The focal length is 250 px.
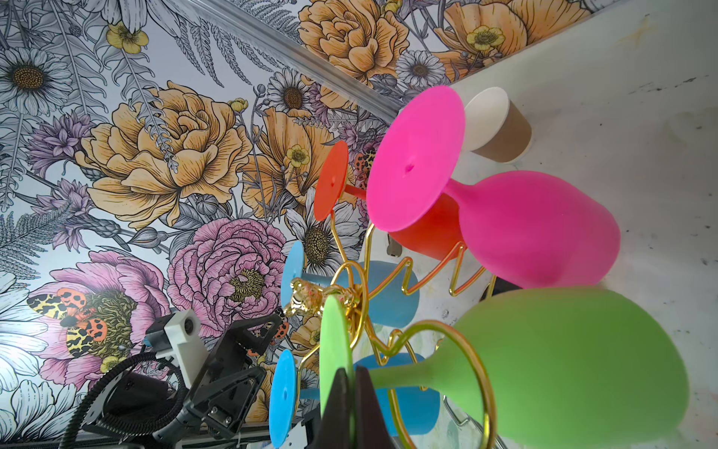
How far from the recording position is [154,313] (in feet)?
2.082

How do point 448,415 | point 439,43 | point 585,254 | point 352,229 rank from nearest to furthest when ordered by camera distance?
1. point 585,254
2. point 448,415
3. point 439,43
4. point 352,229

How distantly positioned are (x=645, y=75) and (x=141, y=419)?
716mm

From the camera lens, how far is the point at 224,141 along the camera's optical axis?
2.101ft

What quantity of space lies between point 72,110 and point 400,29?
69.1cm

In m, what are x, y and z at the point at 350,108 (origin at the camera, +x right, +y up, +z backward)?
(-0.004, 0.369, -0.768)

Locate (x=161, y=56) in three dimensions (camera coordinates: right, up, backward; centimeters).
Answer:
(-42.8, 38.1, -56.5)

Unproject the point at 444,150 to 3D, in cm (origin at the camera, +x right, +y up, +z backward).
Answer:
(4.2, 3.7, -11.4)

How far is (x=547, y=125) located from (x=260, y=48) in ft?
2.160

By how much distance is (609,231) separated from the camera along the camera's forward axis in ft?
0.571

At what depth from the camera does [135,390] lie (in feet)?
1.032

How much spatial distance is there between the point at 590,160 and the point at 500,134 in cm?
11.1

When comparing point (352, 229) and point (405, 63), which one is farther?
point (352, 229)

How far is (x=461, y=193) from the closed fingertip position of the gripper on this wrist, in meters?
0.119

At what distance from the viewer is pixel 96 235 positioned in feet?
1.851

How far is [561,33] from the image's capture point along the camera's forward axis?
1.275ft

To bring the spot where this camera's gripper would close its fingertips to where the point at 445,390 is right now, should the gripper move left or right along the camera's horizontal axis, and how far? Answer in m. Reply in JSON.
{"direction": "right", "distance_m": 0.043}

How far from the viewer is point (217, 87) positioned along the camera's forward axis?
0.617 m

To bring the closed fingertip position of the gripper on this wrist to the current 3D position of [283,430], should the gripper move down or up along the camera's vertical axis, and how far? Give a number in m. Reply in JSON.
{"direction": "down", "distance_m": 0.102}

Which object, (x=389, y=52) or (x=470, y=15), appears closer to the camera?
(x=470, y=15)

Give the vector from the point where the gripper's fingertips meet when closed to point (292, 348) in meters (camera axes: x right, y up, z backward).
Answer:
(-0.190, -0.280, -0.711)

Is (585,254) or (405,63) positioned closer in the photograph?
(585,254)

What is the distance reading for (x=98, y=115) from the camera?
1.759 ft

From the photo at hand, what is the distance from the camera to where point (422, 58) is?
1.877 ft

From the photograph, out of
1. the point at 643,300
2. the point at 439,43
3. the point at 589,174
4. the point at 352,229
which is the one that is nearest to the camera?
the point at 643,300

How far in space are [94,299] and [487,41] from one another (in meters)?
0.984

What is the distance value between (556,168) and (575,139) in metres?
0.039
